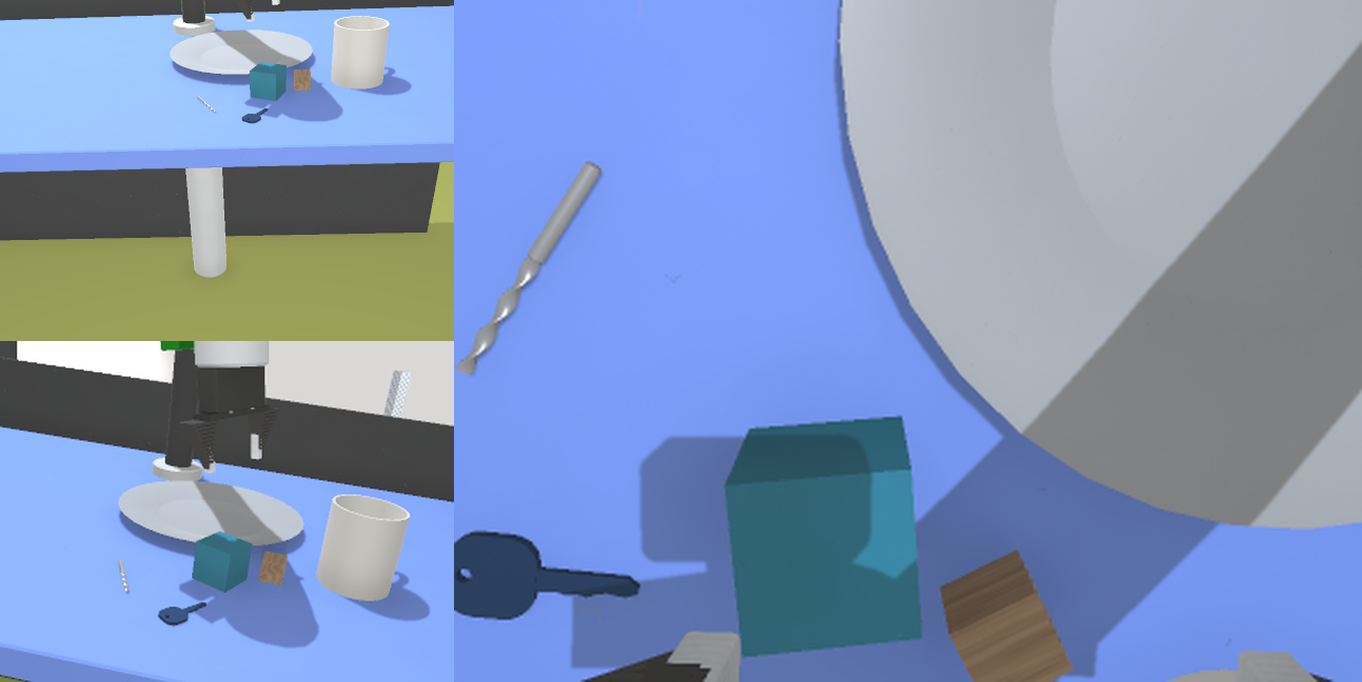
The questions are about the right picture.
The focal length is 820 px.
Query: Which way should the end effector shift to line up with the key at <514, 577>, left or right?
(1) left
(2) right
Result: 1
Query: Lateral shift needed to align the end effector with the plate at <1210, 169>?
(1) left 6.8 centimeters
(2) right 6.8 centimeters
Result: 2
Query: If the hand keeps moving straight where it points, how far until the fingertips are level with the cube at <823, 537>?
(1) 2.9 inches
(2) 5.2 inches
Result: 1
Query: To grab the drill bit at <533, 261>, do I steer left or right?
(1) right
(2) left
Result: 2
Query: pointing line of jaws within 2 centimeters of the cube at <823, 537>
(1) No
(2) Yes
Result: 1
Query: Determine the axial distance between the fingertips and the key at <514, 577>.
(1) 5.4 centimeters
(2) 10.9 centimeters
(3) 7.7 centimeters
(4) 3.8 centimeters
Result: 2
